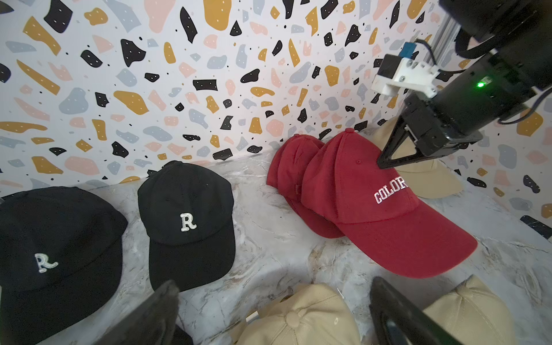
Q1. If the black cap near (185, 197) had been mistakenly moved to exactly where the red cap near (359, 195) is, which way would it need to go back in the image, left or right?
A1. Left

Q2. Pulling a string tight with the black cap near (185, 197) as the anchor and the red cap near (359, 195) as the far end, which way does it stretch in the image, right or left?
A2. Right

